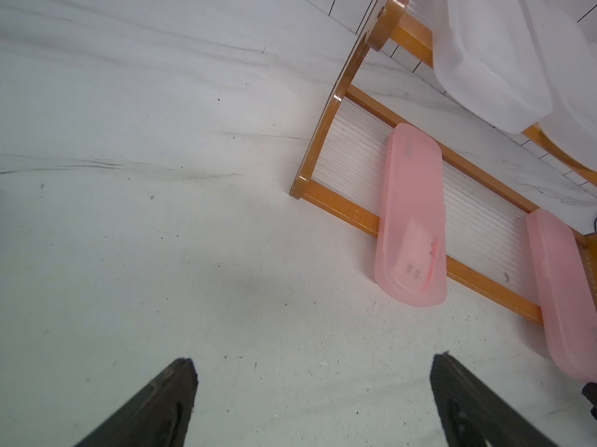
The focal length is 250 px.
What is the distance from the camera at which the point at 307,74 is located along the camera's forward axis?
341 millimetres

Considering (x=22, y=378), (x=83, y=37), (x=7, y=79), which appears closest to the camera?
(x=22, y=378)

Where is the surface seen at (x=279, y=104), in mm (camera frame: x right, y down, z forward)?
(-22, -135, 305)

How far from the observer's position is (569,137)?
0.157 m

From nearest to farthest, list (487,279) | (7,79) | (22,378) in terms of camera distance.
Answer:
(22,378) < (7,79) < (487,279)

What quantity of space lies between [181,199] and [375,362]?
226 mm

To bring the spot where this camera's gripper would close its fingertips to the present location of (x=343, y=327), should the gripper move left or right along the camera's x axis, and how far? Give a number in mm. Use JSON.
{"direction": "right", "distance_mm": 40}

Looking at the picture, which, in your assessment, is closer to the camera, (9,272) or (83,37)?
(9,272)

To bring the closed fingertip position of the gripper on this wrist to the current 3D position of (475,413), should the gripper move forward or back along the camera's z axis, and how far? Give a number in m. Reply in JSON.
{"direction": "back", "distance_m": 0.029}

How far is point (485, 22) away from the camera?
0.500ft

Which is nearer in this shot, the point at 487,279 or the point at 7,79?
the point at 7,79

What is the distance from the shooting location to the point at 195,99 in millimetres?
266

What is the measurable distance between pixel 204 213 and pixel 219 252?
0.036 m

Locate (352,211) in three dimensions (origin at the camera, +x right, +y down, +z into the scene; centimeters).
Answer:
(5.7, -1.2, 26.0)

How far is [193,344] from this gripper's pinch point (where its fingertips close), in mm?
128

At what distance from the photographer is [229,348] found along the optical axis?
195 millimetres

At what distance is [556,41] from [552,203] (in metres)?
0.393

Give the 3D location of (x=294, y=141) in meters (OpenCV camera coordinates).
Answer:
(-0.003, -0.089, 0.293)

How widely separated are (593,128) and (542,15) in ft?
0.421

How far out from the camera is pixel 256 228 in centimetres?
23.8

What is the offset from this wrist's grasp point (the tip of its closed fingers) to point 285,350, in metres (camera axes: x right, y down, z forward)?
(-0.013, 0.048, 0.113)

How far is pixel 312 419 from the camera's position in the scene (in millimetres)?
197

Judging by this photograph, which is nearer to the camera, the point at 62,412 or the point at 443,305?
the point at 62,412

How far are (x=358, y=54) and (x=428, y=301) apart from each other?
0.225 m

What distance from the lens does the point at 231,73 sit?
29.6 cm

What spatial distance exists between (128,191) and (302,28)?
0.330 metres

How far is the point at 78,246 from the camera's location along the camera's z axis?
18.7cm
